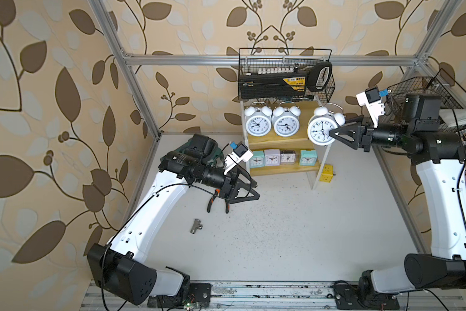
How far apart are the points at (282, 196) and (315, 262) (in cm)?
29.2
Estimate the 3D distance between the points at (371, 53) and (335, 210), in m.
0.666
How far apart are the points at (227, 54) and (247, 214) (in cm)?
65.4
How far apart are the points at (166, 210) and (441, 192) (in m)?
0.524
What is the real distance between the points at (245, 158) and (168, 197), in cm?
21.4
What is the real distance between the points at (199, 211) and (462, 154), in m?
0.827
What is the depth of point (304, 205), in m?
0.971
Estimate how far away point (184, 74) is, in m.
1.001
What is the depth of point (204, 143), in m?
0.584
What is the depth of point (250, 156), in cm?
59.5
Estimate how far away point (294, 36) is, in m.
0.874
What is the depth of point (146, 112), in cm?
113.4
